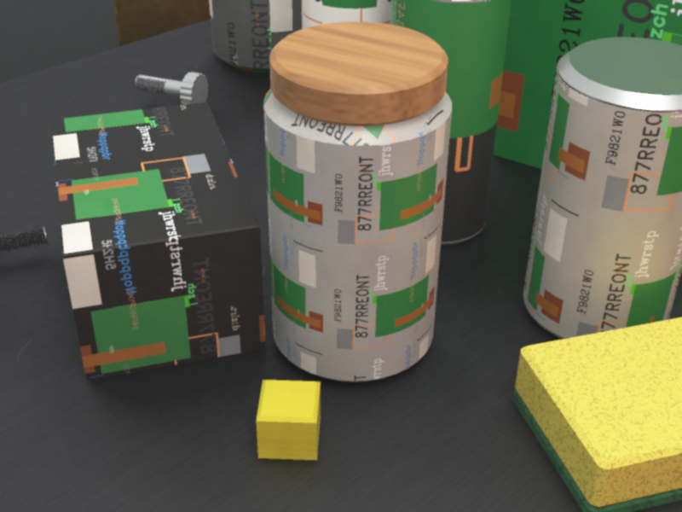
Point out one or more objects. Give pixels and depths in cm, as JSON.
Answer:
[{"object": "block", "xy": [289, 420], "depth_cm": 34.4}, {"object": "can", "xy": [609, 190], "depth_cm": 36.5}, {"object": "bolt", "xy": [184, 90], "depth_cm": 59.4}, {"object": "box", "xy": [156, 240], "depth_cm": 36.4}]

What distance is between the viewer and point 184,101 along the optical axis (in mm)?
597

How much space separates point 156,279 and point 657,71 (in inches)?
8.39

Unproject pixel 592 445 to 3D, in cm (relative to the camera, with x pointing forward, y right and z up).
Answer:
(32.5, 8.8, -6.6)

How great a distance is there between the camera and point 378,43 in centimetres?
34.9

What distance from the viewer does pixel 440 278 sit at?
1.495 feet

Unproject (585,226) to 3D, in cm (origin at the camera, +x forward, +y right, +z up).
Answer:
(37.8, 9.9, 1.2)

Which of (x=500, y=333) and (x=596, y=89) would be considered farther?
(x=500, y=333)

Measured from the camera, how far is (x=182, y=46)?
69.8 centimetres

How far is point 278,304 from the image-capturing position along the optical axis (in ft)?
1.269

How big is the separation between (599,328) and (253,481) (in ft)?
0.532

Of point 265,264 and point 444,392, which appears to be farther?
point 265,264

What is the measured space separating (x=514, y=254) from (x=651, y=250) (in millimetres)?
103

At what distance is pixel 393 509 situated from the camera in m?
0.337

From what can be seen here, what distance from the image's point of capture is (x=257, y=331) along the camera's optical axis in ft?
1.323

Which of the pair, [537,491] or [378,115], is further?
[537,491]

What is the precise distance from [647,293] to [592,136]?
77mm

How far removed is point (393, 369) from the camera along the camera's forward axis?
0.387 meters
